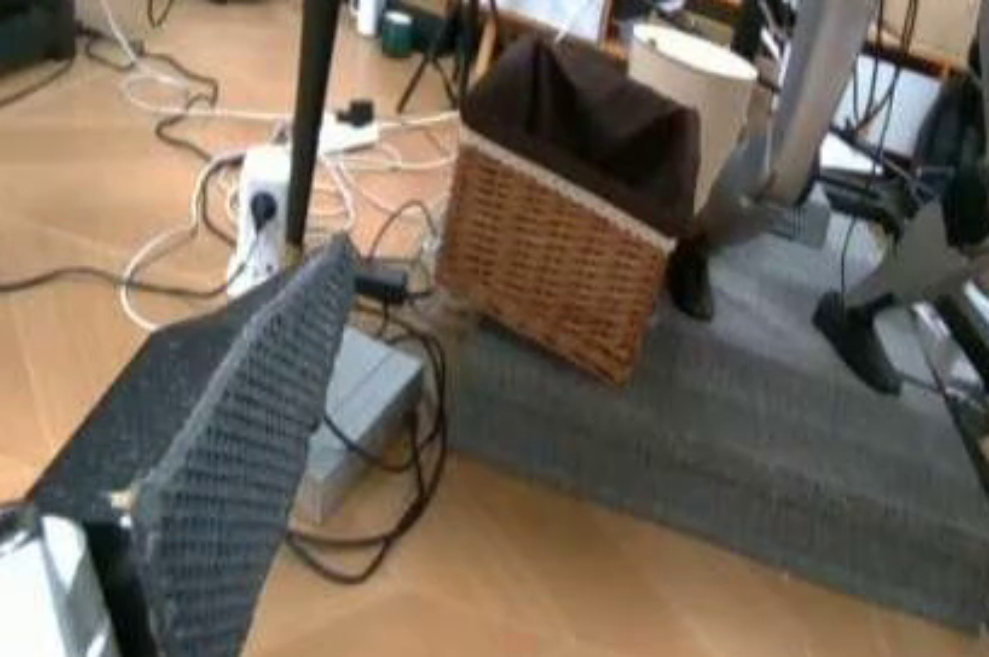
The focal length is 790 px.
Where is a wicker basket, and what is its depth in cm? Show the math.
Location: (557, 264)
Edges: (449, 205), (648, 315)
Size in pixels = √((648 - 449)² + (315 - 205)²) = 227 px
Physical size ≈ 28.9 cm
Depth = focal length × physical size / size in pixels = 790 × 28.9 / 227 = 100.6 cm
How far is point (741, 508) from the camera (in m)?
1.059
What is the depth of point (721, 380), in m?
1.183
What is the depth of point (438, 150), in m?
1.906
